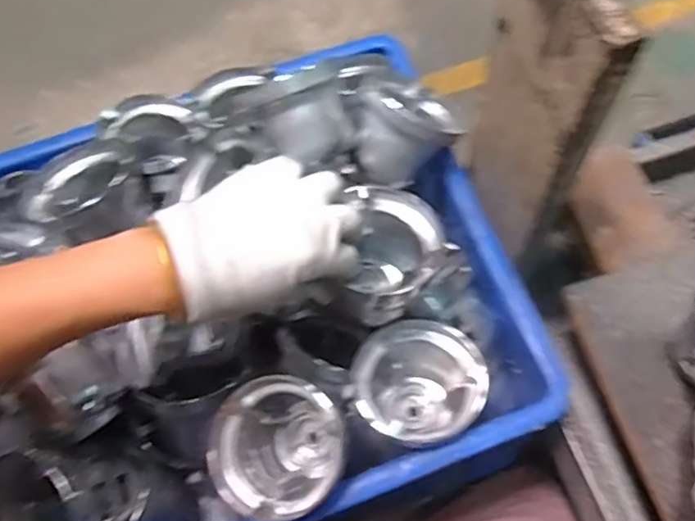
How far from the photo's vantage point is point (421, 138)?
0.510 meters

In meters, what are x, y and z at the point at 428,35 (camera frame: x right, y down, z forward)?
(0.211, -0.580, 1.545)

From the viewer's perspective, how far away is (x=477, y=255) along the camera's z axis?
49.3 centimetres

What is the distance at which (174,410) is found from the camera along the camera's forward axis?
466 mm

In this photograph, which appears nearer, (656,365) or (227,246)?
(227,246)

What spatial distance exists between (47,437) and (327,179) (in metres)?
0.259

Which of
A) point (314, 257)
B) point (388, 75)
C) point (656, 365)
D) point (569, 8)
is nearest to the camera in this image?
point (569, 8)

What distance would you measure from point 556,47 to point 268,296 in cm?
21.3

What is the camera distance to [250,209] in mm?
357

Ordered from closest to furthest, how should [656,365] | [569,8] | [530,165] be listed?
[569,8], [530,165], [656,365]

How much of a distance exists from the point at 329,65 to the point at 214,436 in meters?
0.291

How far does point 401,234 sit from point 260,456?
0.201 meters

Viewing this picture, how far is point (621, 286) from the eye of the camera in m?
0.483

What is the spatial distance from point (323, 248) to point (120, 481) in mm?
232

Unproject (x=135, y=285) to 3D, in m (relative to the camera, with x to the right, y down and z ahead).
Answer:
(-0.111, 0.013, 0.330)

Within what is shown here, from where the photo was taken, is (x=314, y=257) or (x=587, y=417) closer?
(x=314, y=257)

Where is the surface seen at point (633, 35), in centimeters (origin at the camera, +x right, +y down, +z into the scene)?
(13.5, -10.7, 27.5)

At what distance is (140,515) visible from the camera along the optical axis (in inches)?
17.12

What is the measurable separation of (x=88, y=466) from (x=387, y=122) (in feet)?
1.104

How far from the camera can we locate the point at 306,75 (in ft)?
1.529

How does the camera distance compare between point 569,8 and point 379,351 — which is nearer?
point 569,8

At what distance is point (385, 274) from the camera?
1.585ft

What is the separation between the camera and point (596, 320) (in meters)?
0.479
